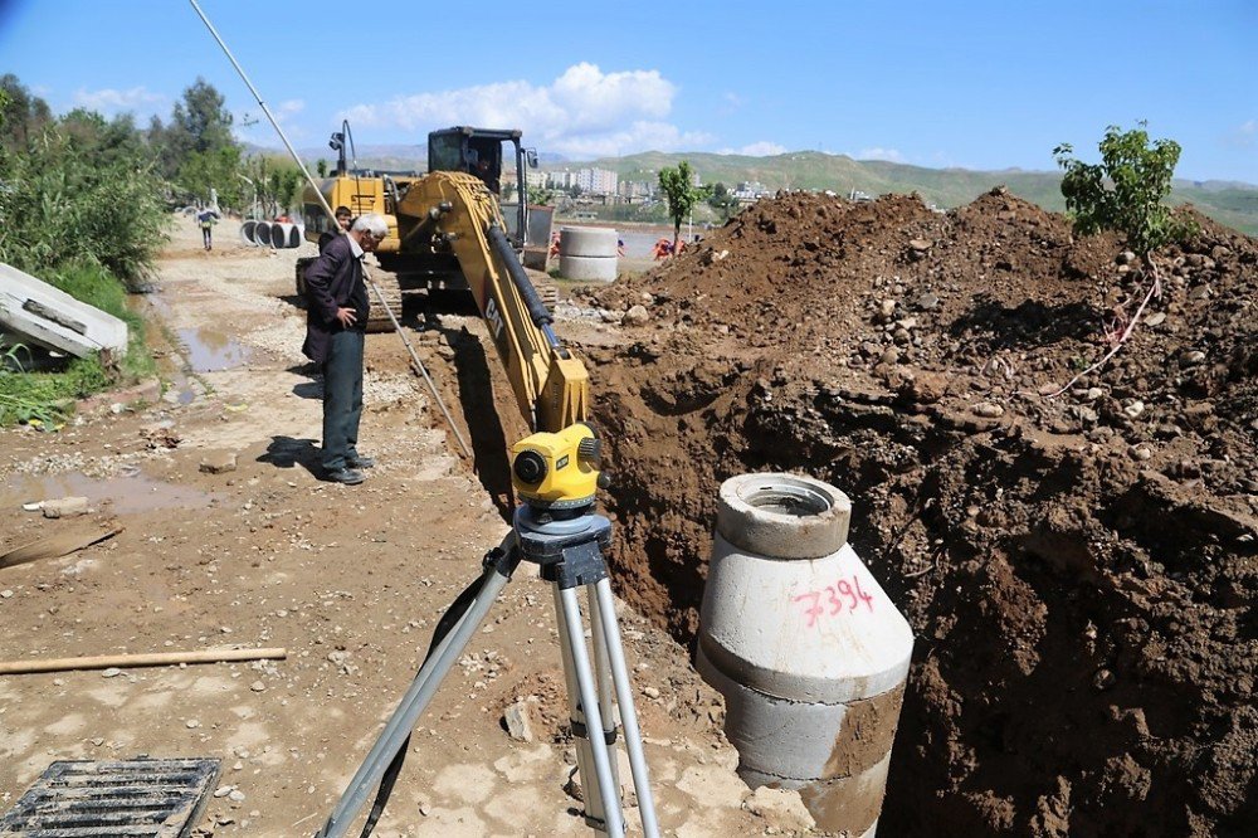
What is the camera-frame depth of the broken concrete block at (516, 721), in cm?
389.1
